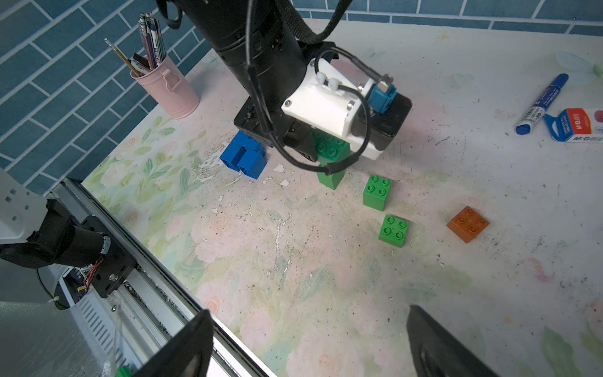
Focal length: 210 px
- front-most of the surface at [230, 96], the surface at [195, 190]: The surface at [195, 190]
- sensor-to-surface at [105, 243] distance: 41 cm
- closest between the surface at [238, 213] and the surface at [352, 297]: The surface at [352, 297]
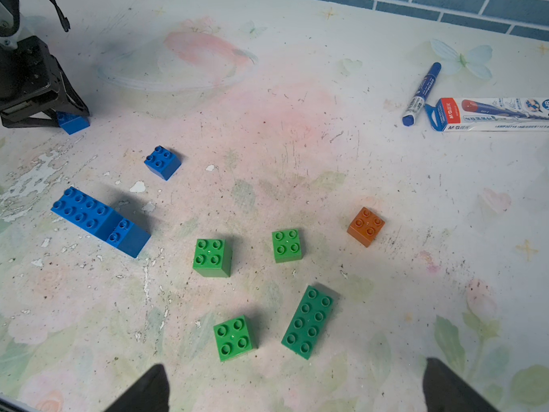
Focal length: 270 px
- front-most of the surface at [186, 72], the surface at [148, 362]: The surface at [148, 362]
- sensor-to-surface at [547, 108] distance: 38 cm
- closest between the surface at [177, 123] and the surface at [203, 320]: The surface at [203, 320]
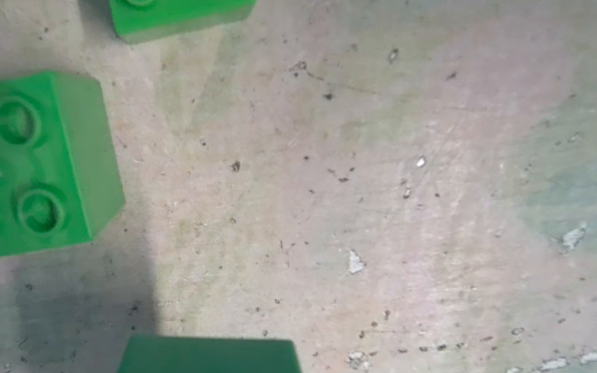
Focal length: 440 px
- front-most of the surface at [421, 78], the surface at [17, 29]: The surface at [17, 29]
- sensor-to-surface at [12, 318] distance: 12 cm
